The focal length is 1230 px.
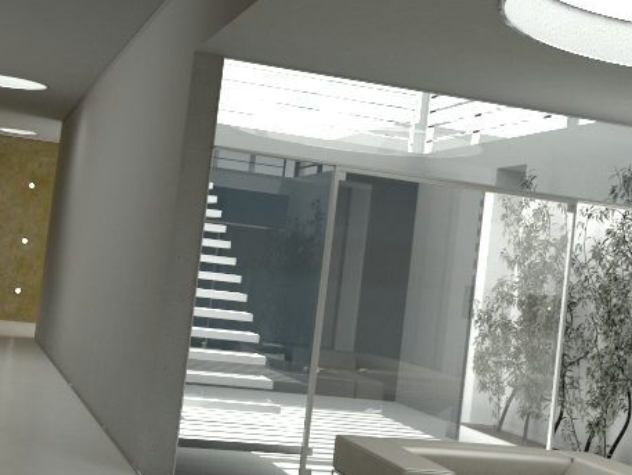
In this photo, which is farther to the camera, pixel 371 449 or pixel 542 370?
pixel 542 370

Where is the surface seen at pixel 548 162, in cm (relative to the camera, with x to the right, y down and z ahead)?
(163, -52, 855)

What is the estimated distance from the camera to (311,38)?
6.96 metres

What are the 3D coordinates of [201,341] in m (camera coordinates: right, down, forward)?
(-0.73, 0.66, 7.86)

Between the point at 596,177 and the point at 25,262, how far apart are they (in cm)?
1545

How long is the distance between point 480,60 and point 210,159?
1908 millimetres

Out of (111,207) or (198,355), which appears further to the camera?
(111,207)

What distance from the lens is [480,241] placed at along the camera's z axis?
836 cm

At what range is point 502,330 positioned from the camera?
8.40m

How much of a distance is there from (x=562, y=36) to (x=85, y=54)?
691 cm

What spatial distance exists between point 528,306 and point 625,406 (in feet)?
5.02

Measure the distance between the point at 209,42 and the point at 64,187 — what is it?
972 centimetres

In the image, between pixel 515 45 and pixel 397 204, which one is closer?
pixel 515 45

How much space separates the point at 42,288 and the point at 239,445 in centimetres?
1109

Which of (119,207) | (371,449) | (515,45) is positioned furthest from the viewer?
(119,207)

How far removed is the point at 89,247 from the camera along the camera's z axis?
41.4 feet

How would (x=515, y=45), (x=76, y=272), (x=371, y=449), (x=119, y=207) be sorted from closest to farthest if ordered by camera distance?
(x=371, y=449) → (x=515, y=45) → (x=119, y=207) → (x=76, y=272)

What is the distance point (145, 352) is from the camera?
27.0 ft

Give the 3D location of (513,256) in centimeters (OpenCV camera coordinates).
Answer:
(137, 13, 843)

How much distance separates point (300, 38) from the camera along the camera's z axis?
701 centimetres

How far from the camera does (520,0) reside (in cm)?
605

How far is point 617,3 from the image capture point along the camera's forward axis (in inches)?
253

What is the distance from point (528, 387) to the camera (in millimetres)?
8458
